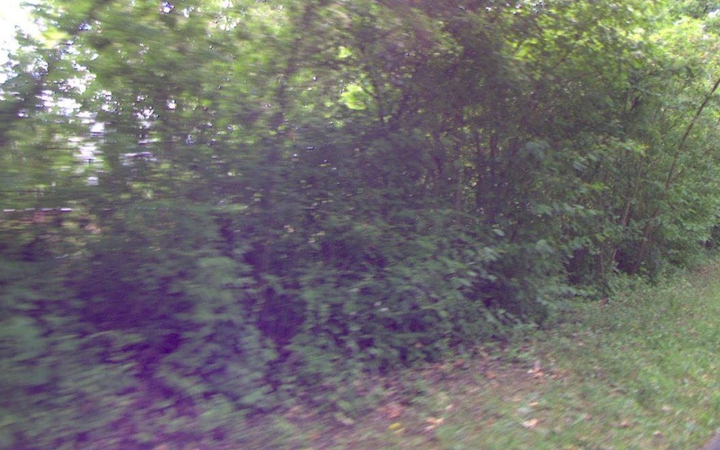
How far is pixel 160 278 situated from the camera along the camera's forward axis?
443 centimetres

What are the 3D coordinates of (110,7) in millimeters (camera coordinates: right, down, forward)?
(-1309, -1104, 3391)

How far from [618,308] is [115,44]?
6467mm

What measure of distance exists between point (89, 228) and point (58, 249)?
72 centimetres

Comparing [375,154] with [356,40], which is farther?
[356,40]

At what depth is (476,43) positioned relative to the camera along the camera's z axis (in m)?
5.77

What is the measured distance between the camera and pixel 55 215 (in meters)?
4.23

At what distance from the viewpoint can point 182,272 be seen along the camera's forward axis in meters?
4.11

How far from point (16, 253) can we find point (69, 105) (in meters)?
1.01

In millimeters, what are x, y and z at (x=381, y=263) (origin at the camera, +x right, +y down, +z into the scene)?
(152, 293, 5594)

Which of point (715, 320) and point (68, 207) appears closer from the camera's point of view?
point (68, 207)

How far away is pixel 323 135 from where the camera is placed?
5.30 meters

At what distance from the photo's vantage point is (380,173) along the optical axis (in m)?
6.37

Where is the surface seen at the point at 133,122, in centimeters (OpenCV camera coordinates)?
(-140, -61, 404)

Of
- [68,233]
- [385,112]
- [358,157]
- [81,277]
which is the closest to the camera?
[81,277]

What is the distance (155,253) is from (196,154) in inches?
26.9

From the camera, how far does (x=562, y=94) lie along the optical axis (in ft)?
24.0

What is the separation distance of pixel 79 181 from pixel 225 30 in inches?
56.0

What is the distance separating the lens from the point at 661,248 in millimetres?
12090

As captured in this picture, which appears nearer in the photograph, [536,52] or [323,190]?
[323,190]

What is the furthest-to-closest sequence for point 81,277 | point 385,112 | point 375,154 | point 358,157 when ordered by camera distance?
point 385,112 > point 375,154 > point 358,157 > point 81,277

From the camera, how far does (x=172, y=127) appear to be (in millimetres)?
4712

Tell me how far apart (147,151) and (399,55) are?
2752 millimetres
